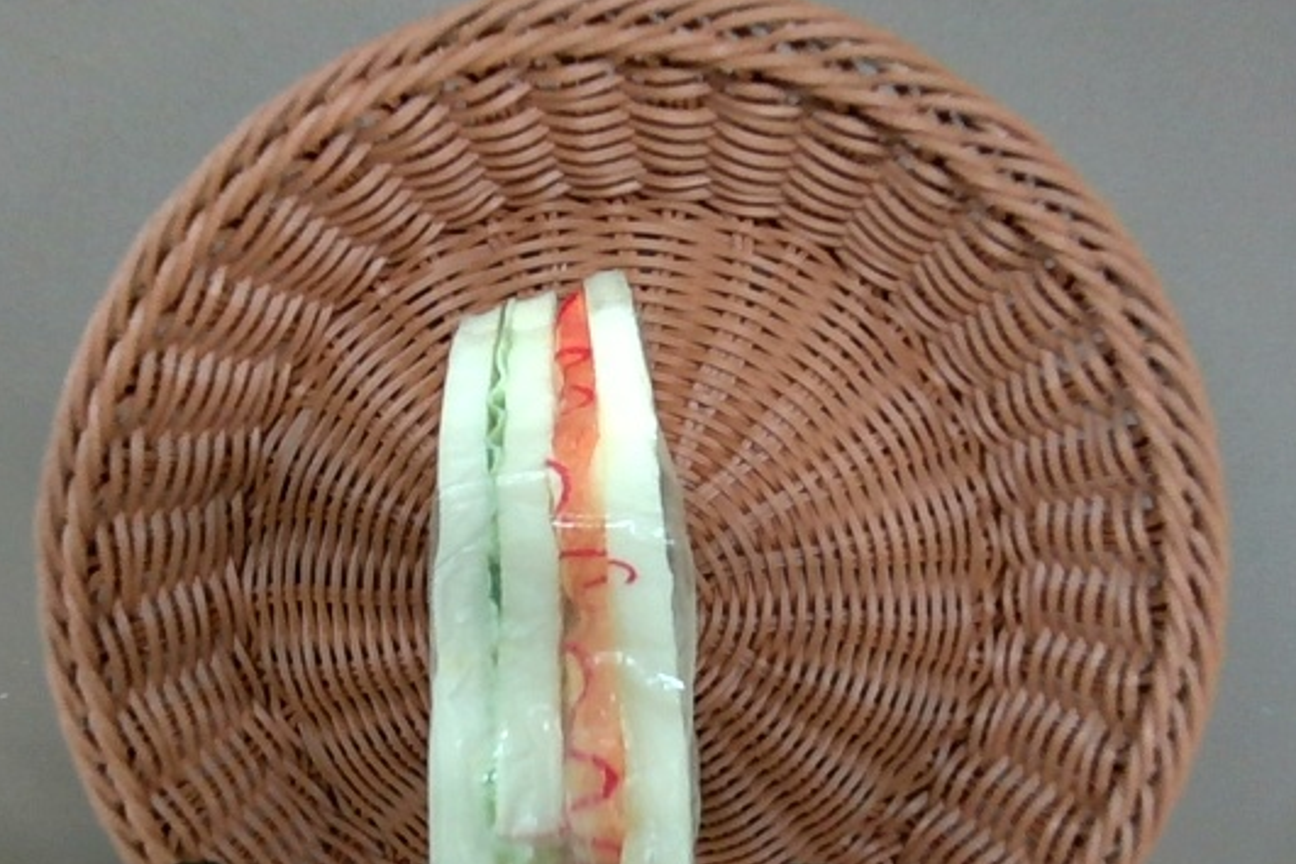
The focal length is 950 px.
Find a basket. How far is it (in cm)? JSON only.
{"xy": [931, 403], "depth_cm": 26.0}
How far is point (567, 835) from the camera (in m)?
0.17
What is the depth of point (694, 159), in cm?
23.5
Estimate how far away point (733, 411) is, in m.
0.26
